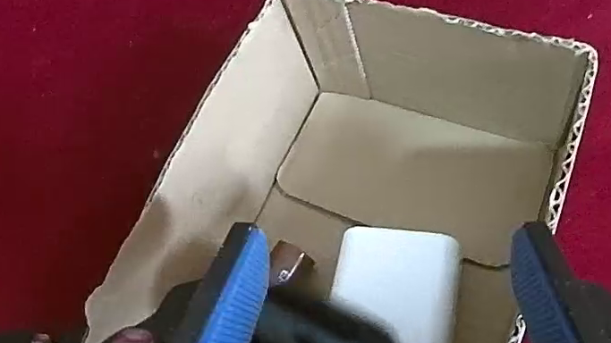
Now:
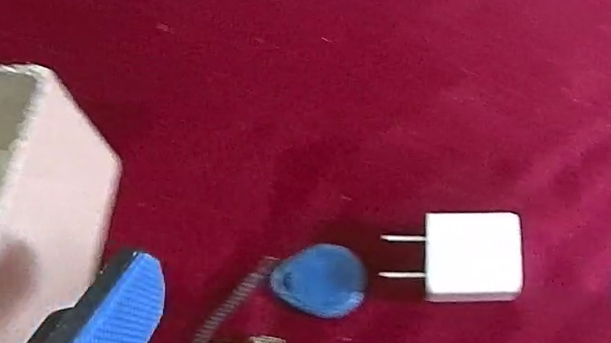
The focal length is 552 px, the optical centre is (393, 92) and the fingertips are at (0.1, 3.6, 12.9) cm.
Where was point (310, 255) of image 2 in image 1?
out of view
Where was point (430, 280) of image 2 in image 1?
out of view
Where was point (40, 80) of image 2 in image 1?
[589, 57]
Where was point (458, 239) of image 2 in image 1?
out of view
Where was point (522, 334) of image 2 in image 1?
out of view
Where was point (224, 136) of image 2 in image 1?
out of view
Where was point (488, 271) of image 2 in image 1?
out of view
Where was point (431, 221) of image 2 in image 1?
out of view
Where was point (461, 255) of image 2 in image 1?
out of view
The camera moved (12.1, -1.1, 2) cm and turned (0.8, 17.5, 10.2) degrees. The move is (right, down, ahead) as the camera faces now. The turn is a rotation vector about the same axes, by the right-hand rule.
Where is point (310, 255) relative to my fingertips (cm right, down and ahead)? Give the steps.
Match in image 1: out of view, so can't triangulate
Depth ≈ 19.2 cm
Right of the camera ≈ -3.0 cm
Down from the camera ≈ 5.9 cm
Offset = (right, down, depth) − fingertips = (-3.0, 5.9, 19.2) − (0.1, 3.6, 12.9) = (-3.1, 2.3, 6.3) cm
Between the fingers? no
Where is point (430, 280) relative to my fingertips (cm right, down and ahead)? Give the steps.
Match in image 1: out of view, so can't triangulate
Depth ≈ 16.8 cm
Right of the camera ≈ 1.2 cm
Down from the camera ≈ 6.0 cm
Offset = (right, down, depth) − fingertips = (1.2, 6.0, 16.8) − (0.1, 3.6, 12.9) = (1.1, 2.4, 3.9) cm
Between the fingers? no
